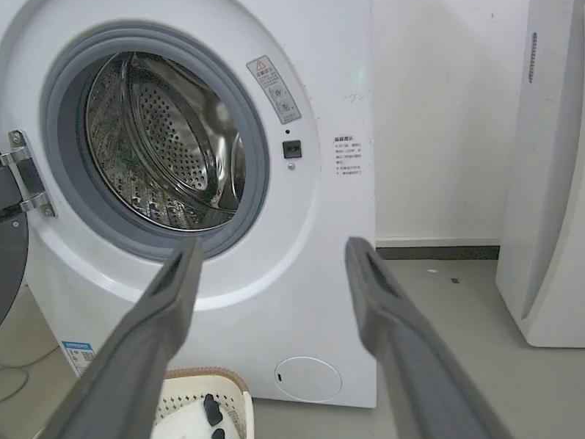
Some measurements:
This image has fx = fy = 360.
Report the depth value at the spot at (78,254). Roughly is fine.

Around 59 cm

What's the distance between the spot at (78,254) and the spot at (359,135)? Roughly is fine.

Around 50 cm

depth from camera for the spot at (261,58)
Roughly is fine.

Around 41 cm

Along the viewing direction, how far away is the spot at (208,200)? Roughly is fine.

Around 92 cm

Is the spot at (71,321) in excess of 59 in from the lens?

No

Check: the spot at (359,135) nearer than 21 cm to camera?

No

